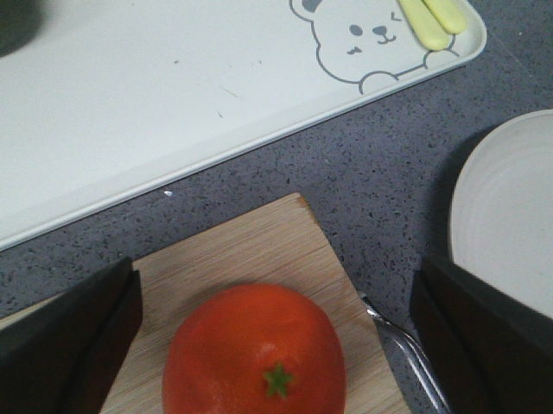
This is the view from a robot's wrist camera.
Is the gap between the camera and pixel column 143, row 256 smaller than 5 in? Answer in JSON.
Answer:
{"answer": false}
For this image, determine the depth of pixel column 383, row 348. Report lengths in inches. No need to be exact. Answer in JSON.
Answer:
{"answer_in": 9}
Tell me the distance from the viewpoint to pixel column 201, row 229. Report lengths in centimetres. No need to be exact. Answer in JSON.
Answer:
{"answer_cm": 23}
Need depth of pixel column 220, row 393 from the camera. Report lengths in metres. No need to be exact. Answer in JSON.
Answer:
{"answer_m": 0.14}
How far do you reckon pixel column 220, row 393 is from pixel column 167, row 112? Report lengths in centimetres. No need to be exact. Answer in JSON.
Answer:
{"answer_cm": 17}
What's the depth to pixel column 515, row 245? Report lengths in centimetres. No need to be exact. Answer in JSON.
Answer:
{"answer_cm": 26}
